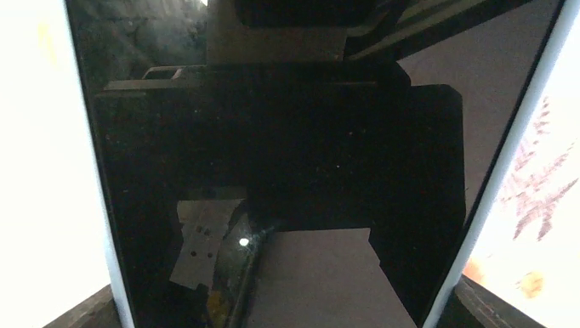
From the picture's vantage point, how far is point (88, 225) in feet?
0.463

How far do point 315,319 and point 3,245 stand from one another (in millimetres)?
124

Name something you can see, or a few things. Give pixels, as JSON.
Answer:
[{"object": "light blue phone case", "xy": [512, 154]}]

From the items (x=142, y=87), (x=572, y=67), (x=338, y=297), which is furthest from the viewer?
(x=572, y=67)

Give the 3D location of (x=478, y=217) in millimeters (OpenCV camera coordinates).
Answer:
(37, 11, 73)

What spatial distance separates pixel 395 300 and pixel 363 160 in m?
0.035

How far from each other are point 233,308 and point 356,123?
48 millimetres

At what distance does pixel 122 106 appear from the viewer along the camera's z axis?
0.060 meters

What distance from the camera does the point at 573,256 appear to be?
0.229m

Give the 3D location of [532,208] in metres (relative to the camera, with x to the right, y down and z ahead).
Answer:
(0.140, 0.026, 0.214)

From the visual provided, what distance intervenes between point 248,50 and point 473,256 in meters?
0.193

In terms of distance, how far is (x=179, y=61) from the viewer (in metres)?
0.060

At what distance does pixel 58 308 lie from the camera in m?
0.141

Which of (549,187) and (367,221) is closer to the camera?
(367,221)

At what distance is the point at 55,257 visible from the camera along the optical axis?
13.9cm

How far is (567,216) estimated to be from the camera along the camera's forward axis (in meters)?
0.223

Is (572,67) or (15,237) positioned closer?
(15,237)

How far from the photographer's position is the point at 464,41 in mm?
61
